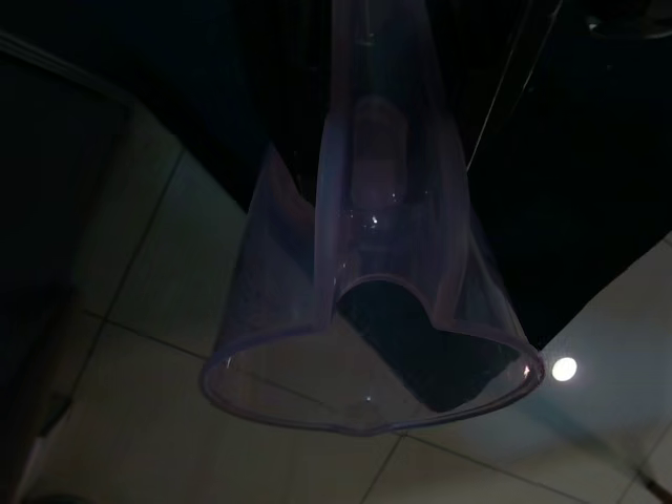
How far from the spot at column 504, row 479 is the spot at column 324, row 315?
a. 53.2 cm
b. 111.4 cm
b. 111.4 cm
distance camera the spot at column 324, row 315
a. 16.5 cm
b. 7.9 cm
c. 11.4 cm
b. 7.9 cm
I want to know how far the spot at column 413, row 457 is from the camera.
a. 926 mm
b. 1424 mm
a. 926 mm
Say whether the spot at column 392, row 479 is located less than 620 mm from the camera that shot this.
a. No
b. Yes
a. No
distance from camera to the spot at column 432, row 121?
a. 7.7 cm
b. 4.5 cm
a. 7.7 cm
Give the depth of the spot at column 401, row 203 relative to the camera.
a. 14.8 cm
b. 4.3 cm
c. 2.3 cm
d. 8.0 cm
d. 8.0 cm
